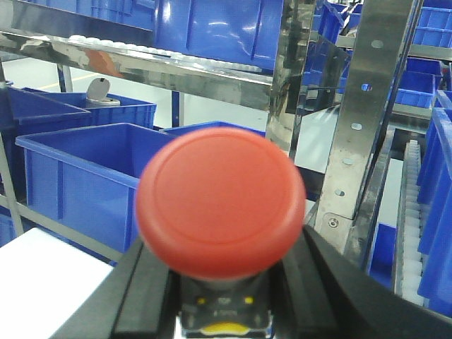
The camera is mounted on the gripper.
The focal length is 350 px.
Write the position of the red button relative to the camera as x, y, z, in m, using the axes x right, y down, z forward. (-0.001, 0.008, 0.076)
